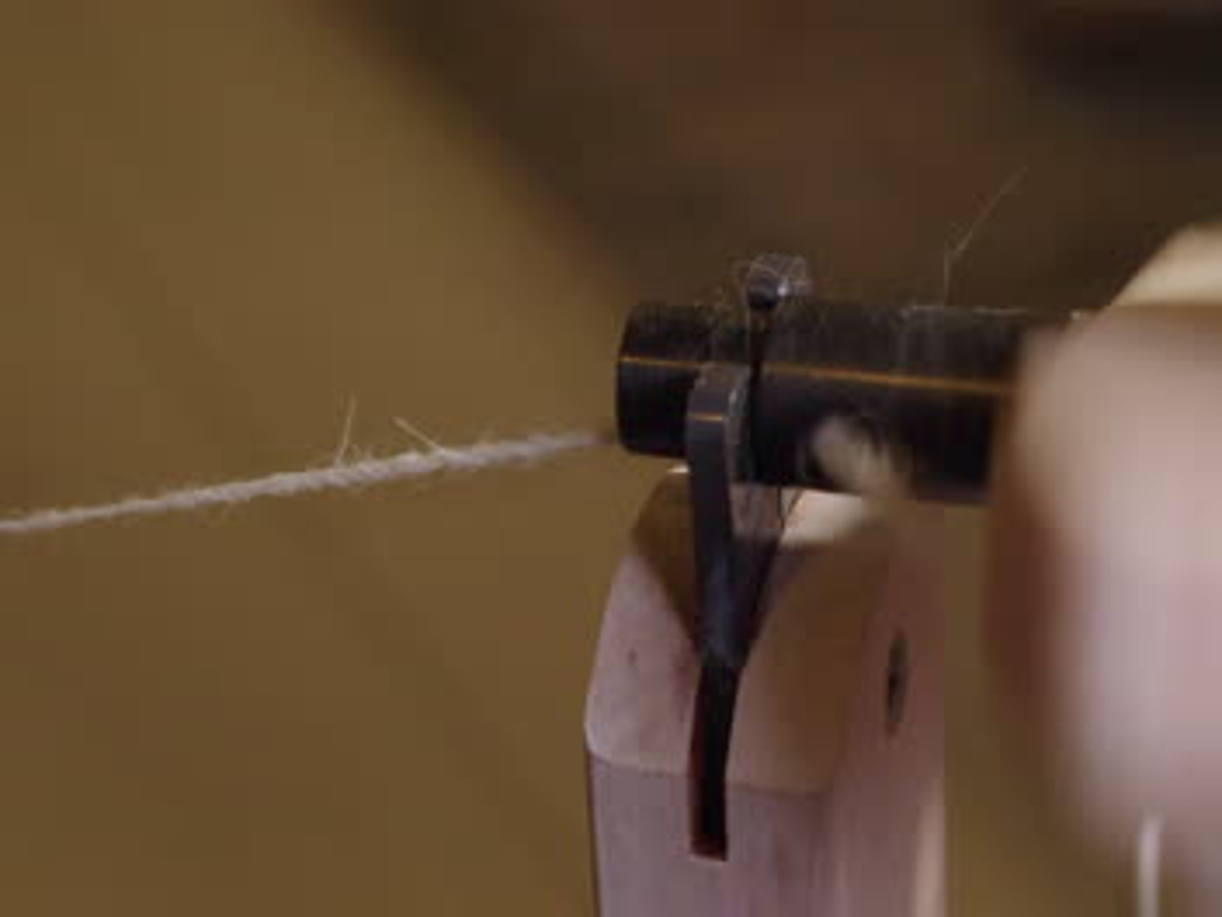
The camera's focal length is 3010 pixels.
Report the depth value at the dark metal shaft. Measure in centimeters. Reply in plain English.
The camera's distance to the dark metal shaft comes out to 37.7 centimeters.
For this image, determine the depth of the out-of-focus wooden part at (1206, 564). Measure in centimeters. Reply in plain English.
From the lens, the out-of-focus wooden part at (1206, 564) is about 31.8 centimeters away.
